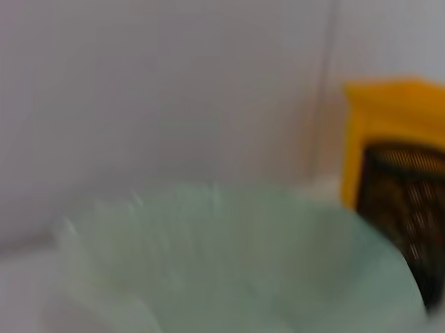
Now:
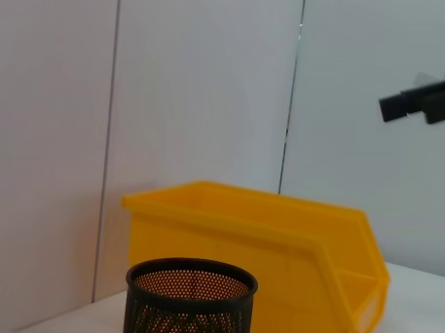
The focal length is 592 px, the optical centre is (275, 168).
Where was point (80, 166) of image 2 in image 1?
[309, 59]
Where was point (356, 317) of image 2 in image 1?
out of view
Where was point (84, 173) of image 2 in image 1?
[312, 66]
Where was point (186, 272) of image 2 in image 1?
[406, 153]
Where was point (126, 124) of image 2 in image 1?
[348, 23]
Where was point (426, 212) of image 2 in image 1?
out of view
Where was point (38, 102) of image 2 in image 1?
out of view
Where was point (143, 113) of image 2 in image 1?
[364, 14]
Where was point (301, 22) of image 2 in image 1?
out of view
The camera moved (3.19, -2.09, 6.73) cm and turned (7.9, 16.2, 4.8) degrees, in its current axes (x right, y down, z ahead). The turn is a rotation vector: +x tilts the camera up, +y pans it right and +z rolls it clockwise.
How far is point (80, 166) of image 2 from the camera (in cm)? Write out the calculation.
Same point in image 1: (309, 59)
Lens distortion: small
Corrected for the turn = (309, 59) rotated by (-7.9, -16.2, -4.8) degrees = (134, 145)
Shift in x = 134 - 80 = 54 px
Pixels from centre = 134 - 275 = -141 px
Depth = (focal length · move right - pixels from centre · move ahead) / shift = (592 · 3.19 - (-141) · 6.73) / 54 = (1888.48 - (-948.93)) / 54 = 2837.41 / 54 = 52.5 cm
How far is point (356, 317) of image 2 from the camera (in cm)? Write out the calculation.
Same point in image 1: out of view, so can't triangulate
Estimated depth ≈ 45.7 cm
